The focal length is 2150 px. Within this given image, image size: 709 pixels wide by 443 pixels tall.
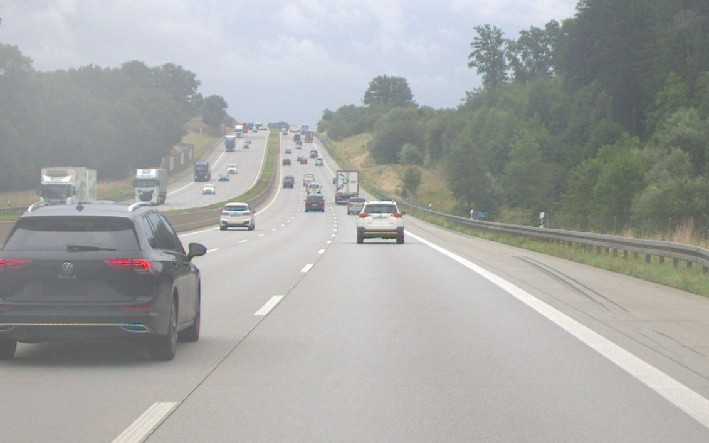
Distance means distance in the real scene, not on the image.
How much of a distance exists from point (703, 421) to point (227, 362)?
19.5ft

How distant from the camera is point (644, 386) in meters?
17.6

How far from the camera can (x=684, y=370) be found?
19.2 meters

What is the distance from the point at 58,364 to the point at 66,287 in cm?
244

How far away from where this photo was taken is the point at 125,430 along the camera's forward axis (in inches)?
553

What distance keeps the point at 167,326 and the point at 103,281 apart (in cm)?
104

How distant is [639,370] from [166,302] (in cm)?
439

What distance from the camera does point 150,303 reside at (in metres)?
17.3

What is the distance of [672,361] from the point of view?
2023cm

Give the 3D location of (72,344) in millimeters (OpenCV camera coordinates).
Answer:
(-2242, 969, 17091)

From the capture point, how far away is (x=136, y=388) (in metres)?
17.1

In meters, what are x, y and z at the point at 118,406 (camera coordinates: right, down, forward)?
(-1.72, 1.34, 15.67)

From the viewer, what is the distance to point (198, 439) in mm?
13632

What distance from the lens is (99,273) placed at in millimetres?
17098

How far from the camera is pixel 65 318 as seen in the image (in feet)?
55.9

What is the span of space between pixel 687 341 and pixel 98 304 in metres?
8.45

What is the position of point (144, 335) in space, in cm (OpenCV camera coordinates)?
(-166, 90, 1706)
